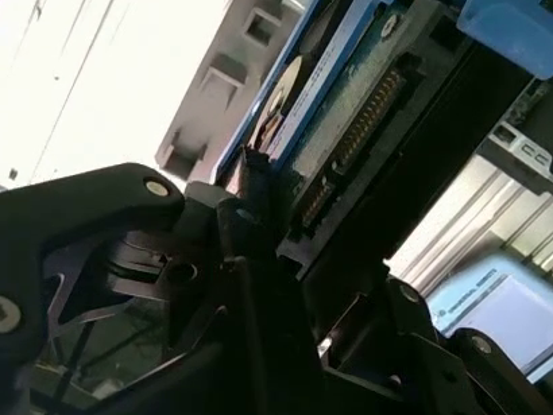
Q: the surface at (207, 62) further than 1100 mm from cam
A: No.
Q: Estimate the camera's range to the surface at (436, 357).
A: About 97 mm.
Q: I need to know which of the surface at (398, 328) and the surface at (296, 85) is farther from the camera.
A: The surface at (296, 85).
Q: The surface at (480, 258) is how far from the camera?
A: About 655 mm.
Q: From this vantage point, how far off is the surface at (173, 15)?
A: About 548 mm.
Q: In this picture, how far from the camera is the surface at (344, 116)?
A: About 128 mm.
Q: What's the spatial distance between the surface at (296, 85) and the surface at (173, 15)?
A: About 418 mm.
